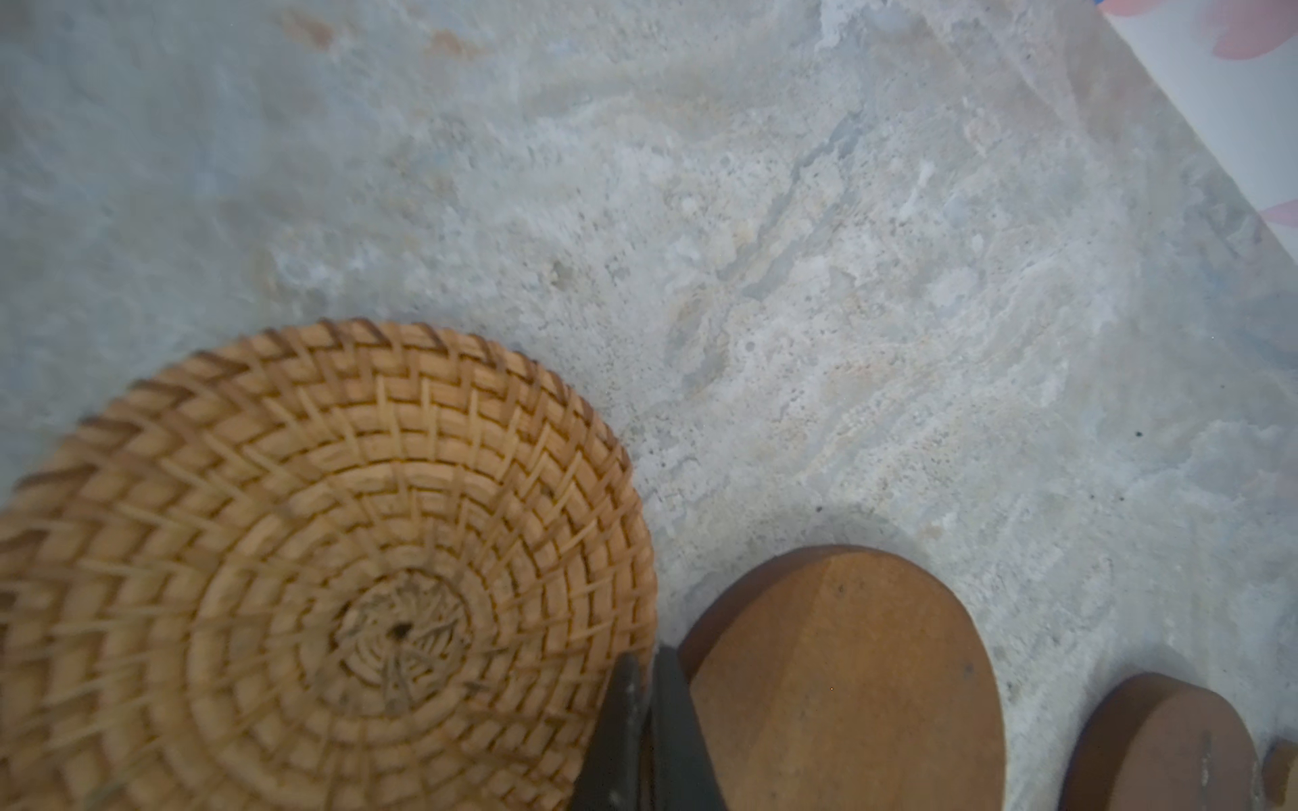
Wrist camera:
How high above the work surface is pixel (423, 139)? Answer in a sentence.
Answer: Its height is 0 mm.
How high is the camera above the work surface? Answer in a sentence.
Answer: The camera is at 99 mm.
